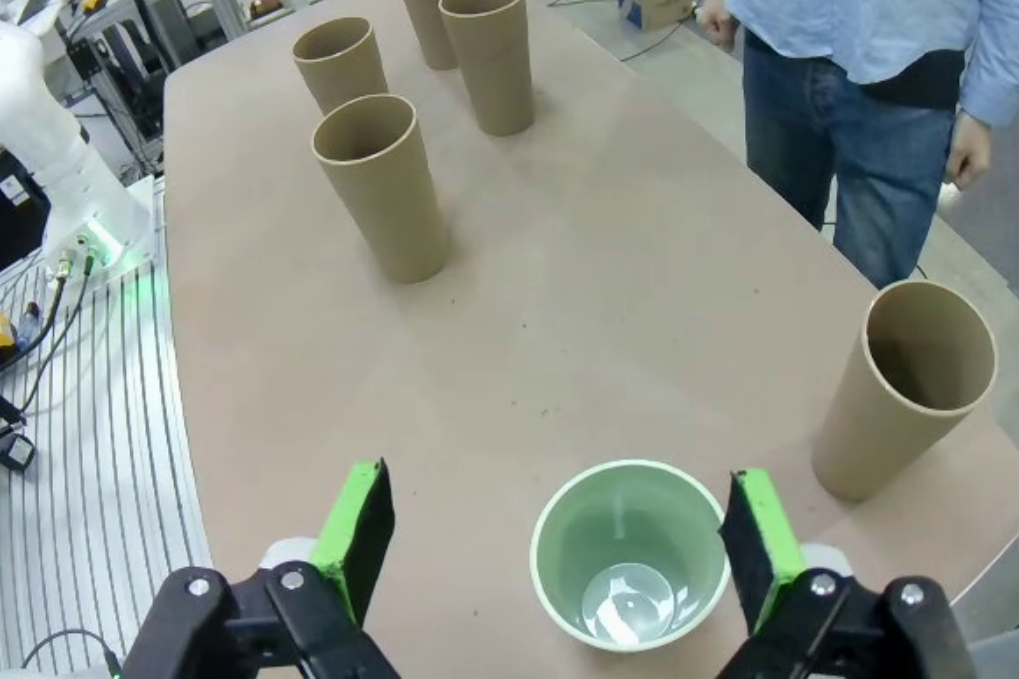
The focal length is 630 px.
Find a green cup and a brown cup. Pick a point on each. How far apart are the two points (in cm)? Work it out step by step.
Green cup: at (628, 560), depth ≈ 36.8 cm
Brown cup: at (399, 183), depth ≈ 47.9 cm
Offset in the image plane ≈ 30.1 cm
Depth offset = 47.9 - 36.8 = 11.1 cm
Straight-line distance = √(offset in the image plane² + depth offset²) = √(30.1² + 11.1²) = 32.1 cm
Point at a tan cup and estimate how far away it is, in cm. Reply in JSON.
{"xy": [921, 367], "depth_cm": 33.9}
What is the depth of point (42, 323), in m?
0.823
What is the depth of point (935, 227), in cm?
162.1
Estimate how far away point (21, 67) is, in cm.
62.4
